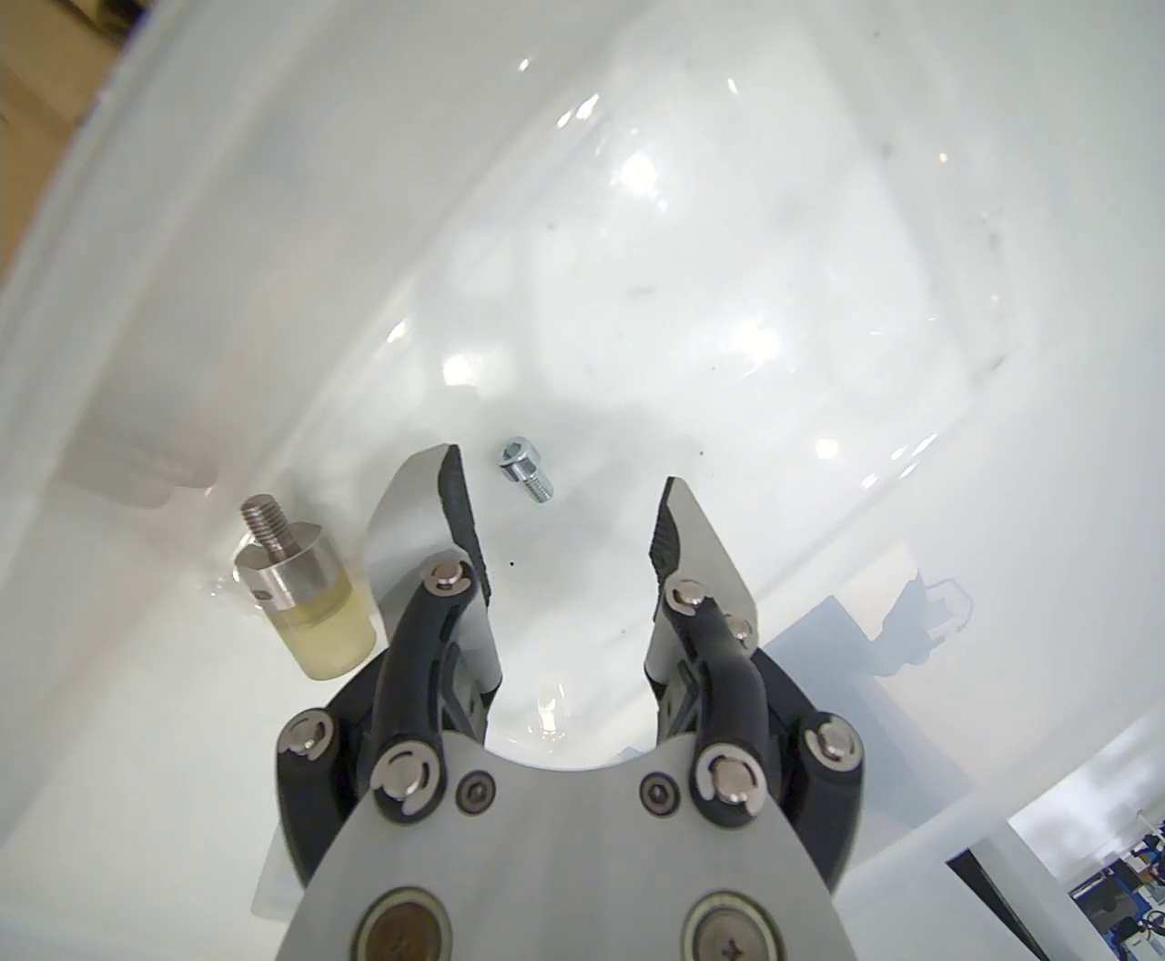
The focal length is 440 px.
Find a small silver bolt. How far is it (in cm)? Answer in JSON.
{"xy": [527, 470], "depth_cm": 13.6}
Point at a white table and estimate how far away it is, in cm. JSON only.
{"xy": [726, 274], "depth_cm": 12.5}
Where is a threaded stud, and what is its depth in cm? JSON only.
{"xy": [301, 592], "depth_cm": 12.4}
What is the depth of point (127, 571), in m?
0.132
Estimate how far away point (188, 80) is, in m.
0.086
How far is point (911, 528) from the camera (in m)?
0.182
